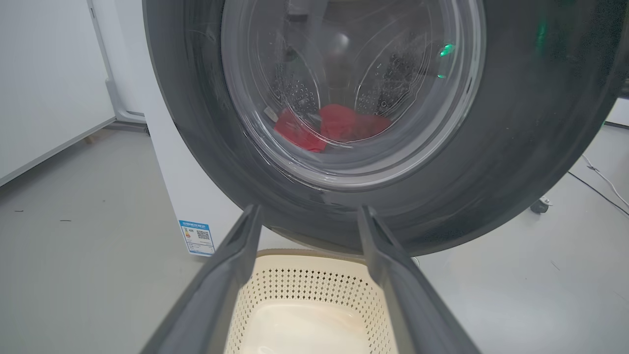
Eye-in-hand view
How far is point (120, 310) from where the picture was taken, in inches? Roughly 18.3 in.
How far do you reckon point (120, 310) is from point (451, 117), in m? Straight line: 0.693 m.
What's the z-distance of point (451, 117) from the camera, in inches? About 12.8 in from the camera.
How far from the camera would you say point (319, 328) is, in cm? It's roughly 47.7 cm from the lens.
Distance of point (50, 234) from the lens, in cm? Approximately 59.1 cm.
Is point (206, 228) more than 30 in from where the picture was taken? no
